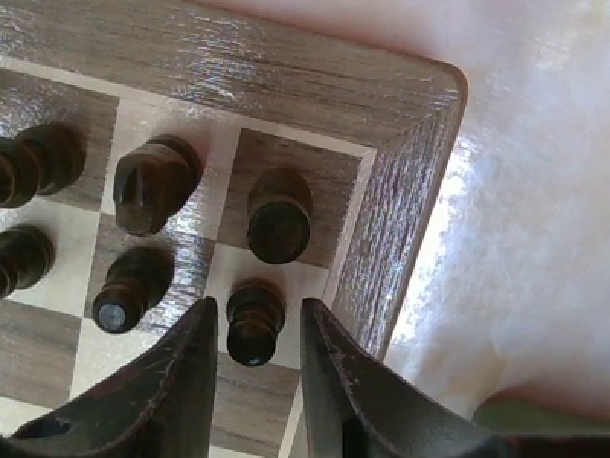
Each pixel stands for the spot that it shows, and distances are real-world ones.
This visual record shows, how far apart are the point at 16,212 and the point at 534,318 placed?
6.09 inches

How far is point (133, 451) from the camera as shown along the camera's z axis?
0.061m

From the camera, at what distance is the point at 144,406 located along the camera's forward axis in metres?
0.081

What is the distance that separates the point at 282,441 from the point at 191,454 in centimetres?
8.2

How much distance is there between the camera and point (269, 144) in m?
0.148

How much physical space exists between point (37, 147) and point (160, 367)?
0.065 meters

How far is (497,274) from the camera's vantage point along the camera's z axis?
0.185 metres

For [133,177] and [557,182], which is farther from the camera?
[557,182]

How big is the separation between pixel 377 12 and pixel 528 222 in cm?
7.6

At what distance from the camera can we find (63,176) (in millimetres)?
139

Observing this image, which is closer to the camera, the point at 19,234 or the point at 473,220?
the point at 19,234

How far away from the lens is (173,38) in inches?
5.55

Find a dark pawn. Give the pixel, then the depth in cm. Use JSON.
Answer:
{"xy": [253, 324], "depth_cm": 14.2}

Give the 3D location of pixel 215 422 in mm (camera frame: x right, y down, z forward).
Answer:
(-25, 55, 167)

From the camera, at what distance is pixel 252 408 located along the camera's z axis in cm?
16.7

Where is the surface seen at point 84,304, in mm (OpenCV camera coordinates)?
(-59, 20, 158)

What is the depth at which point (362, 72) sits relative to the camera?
144 millimetres

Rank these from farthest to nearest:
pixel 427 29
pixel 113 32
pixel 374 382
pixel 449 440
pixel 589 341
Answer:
pixel 589 341 > pixel 427 29 > pixel 113 32 > pixel 374 382 > pixel 449 440
